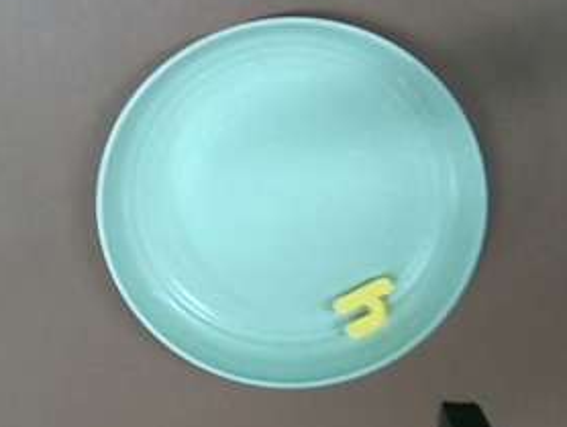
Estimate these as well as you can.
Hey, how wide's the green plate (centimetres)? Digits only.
19.8
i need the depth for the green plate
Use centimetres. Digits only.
42.2
